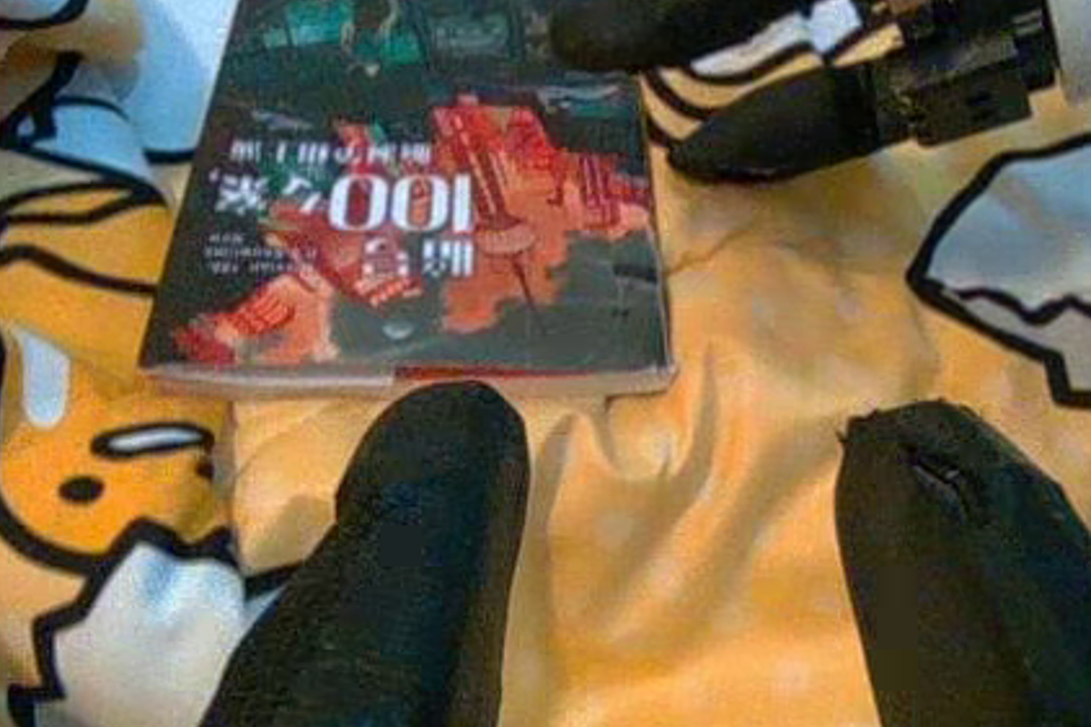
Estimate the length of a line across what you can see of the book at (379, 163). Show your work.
Actual size ~ 13.8 cm
Opposite edges: (193, 165), (648, 162)
Size in the image = sqrt((648 - 193)**2 + (165 - 162)**2) = 455 px
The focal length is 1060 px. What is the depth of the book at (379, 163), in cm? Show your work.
Distance from the camera = focal length * actual size / size in the image = 1060 * 13.8 / 455 = 32.1 cm
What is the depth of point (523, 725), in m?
0.277
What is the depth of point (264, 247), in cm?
30.2
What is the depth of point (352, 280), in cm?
29.7
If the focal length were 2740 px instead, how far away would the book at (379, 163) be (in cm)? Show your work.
Distance from the camera = focal length * actual size / size in the image = 2740 * 13.8 / 455 = 83.1 cm
